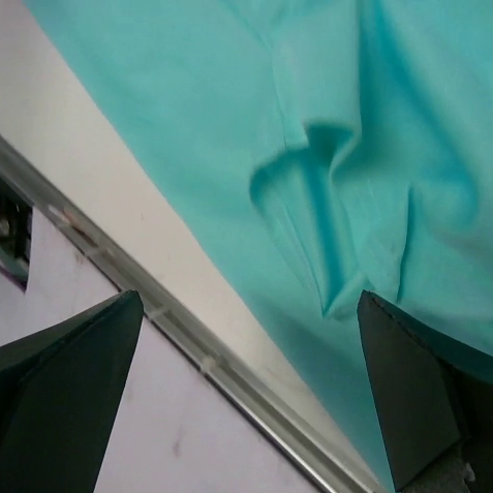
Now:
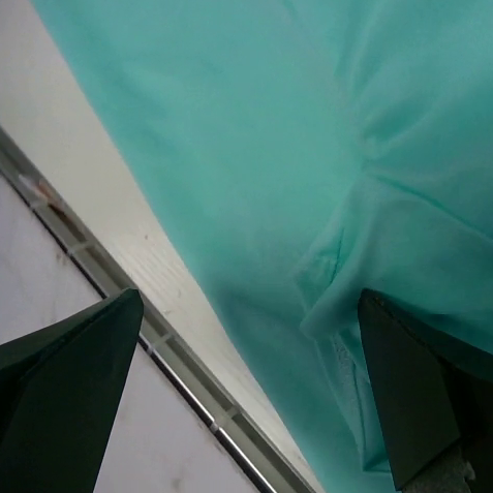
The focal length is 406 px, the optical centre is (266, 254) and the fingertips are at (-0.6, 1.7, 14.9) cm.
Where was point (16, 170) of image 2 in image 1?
[46, 202]
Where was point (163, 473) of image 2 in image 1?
[165, 442]
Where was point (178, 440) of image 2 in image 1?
[175, 397]
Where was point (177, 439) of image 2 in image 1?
[174, 396]
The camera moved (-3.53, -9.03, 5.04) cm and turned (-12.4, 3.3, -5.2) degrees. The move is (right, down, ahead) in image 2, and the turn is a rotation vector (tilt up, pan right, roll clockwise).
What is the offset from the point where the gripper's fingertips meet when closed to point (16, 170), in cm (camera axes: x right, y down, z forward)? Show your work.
Same point in image 1: (46, 202)
Lens distortion: small
Corrected for the turn = (46, 202) rotated by (12.4, -3.3, 5.2) degrees = (11, 82)
Parallax in y = 82 − 170 = -88 px
Pixels from centre = 82 − 254 = -172 px
Depth = (focal length × move down − pixels from centre × move ahead) ÷ parallax = (406 × (-9.03) − (-172) × 5.04) ÷ (-88) = (-3666.18 − (-866.88)) ÷ (-88) = -2799.3 ÷ (-88) = 31.8 cm
Right of the camera ≈ -19.9 cm
Down from the camera ≈ -6.7 cm
From the fingertips = (right, down, depth) − fingertips = (-19.9, -6.7, 31.8) − (-0.6, 1.7, 14.9) = (-19.3, -8.4, 16.9) cm
Between the fingers? no
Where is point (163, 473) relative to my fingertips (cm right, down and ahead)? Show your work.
Same point in image 1: (165, 442)
Lens distortion: small
Corrected for the turn = (165, 442) rotated by (12.4, -3.3, 5.2) degrees = (136, 336)
Parallax in y = 336 − 473 = -137 px
Pixels from centre = 336 − 254 = 82 px
Depth = (focal length × move down − pixels from centre × move ahead) ÷ parallax = (406 × (-9.03) − 82 × 5.04) ÷ (-137) = (-3666.18 − 413.28) ÷ (-137) = -4079.46 ÷ (-137) = 29.8 cm
Right of the camera ≈ -7.7 cm
Down from the camera ≈ 16.3 cm
From the fingertips = (right, down, depth) − fingertips = (-7.7, 16.3, 29.8) − (-0.6, 1.7, 14.9) = (-7.1, 14.6, 14.9) cm
Between the fingers? no
